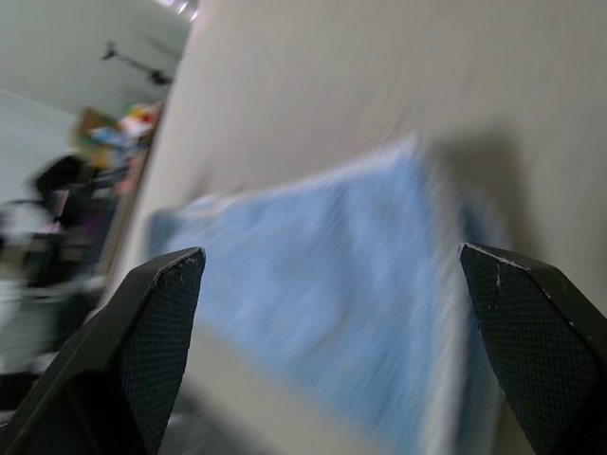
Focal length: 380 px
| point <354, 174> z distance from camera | 21 cm |
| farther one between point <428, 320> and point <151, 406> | point <428, 320> |
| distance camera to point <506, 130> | 15 cm |
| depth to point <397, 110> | 21 cm |
